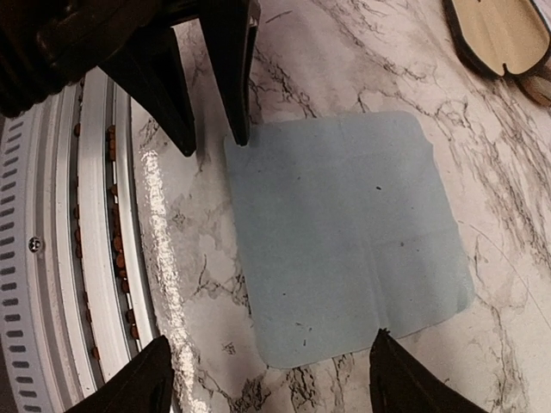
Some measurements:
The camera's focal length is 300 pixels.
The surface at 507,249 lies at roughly 160 millimetres from the camera.
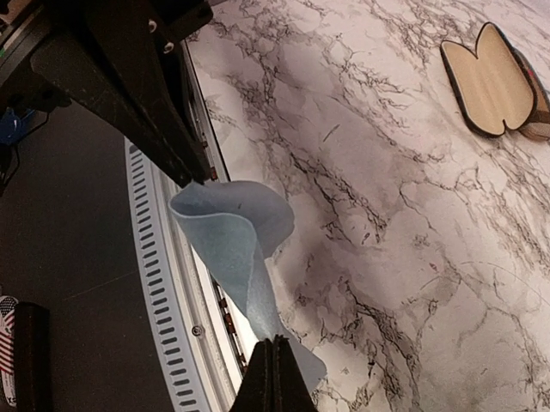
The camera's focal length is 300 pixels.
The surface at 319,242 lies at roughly 270 millimetres from the camera.
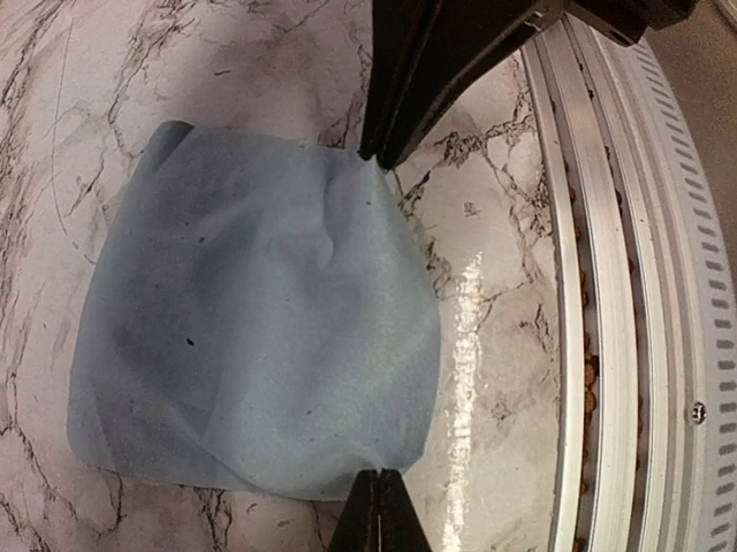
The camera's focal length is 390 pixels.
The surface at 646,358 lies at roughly 139 millimetres from the camera.
